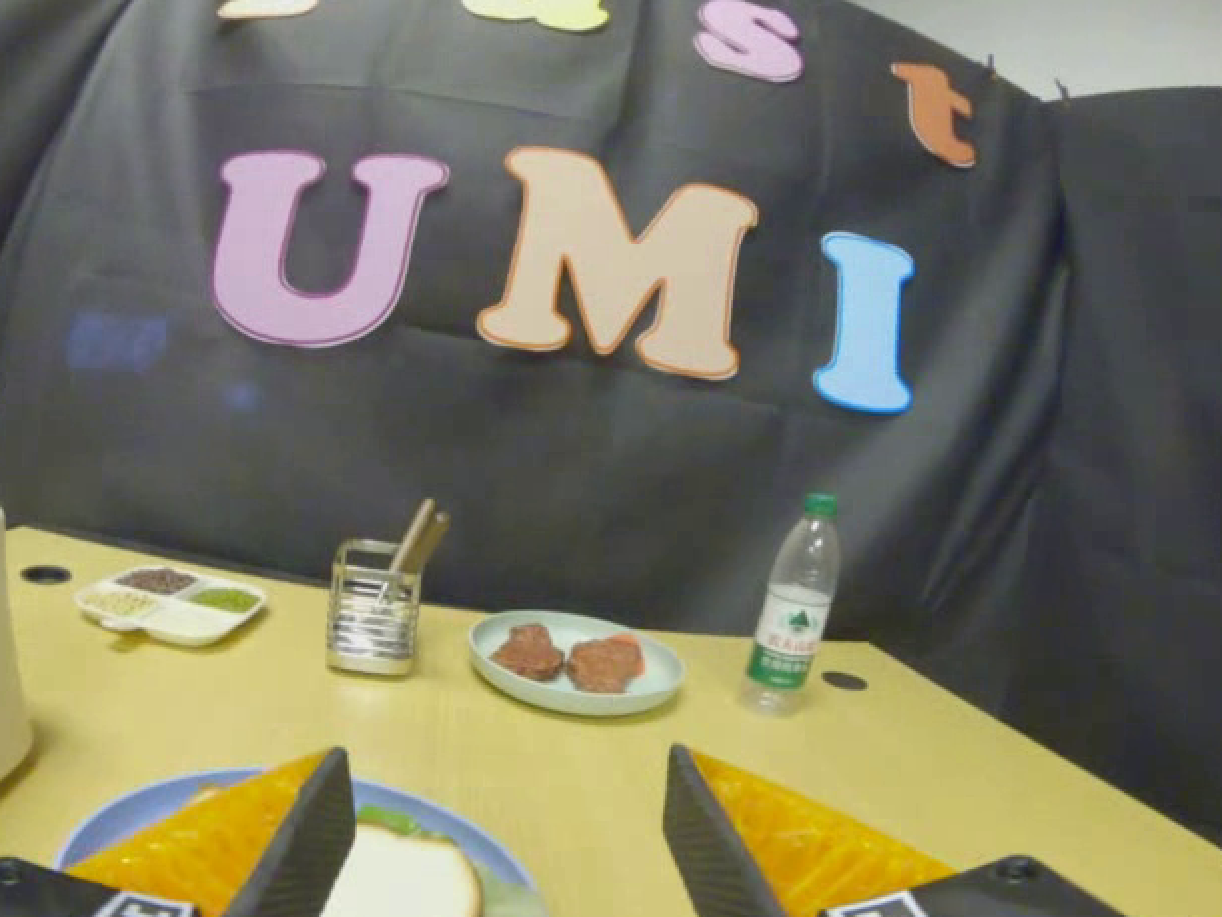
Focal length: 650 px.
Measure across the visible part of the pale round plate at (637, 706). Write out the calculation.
Real size: about 20.4 cm
Edge pixels: (470, 643), (680, 685)
Size in the image = sqrt((680 - 470)^2 + (685 - 643)^2) = 214 px
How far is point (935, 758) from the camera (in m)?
0.470
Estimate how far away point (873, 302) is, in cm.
89.4
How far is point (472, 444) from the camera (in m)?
0.850
